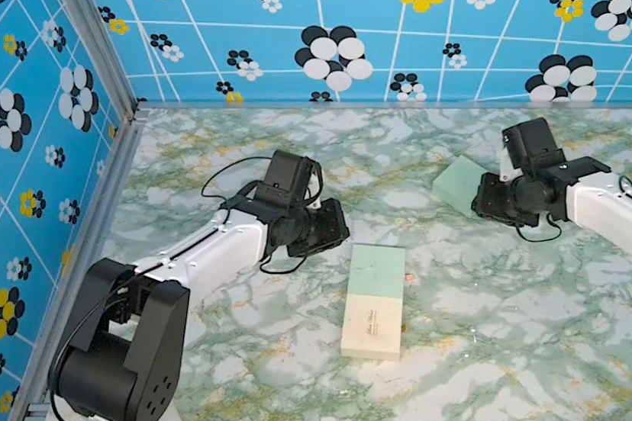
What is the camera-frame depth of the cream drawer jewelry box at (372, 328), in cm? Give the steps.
Edges: (368, 359), (375, 296)
Physical span ≈ 9.5 cm
Apparent span = √((375 - 368)² + (359 - 296)²) = 63 px
Focal length ≈ 560 px
Depth = focal length · physical span / apparent span = 560 · 9.5 / 63 = 84.4 cm
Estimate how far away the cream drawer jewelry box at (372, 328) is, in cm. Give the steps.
Edges: (340, 324), (403, 331)
Physical span ≈ 10.0 cm
Apparent span = √((403 - 340)² + (331 - 324)²) = 63 px
Depth = focal length · physical span / apparent span = 560 · 10.0 / 63 = 88.9 cm
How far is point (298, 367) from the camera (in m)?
0.88
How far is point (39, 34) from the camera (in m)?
0.95
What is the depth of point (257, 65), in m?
1.20
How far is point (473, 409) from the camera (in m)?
0.83
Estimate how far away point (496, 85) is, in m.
1.24
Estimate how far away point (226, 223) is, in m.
0.64
